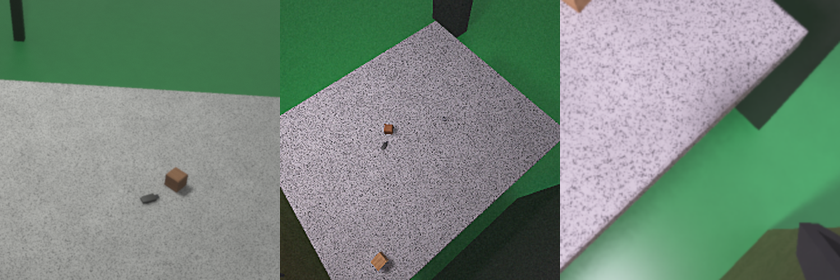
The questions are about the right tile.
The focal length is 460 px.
| the spot at pixel column 700, row 78 depth estimate | 29.3 cm |
| the spot at pixel column 761, row 262 observed depth | 81.9 cm |
| depth at the spot at pixel column 786, row 186 | 106.4 cm |
| camera-nearest of the spot at pixel column 783, row 28 and the spot at pixel column 774, row 207 | the spot at pixel column 783, row 28 |
| the spot at pixel column 710, row 91 camera range | 29.1 cm |
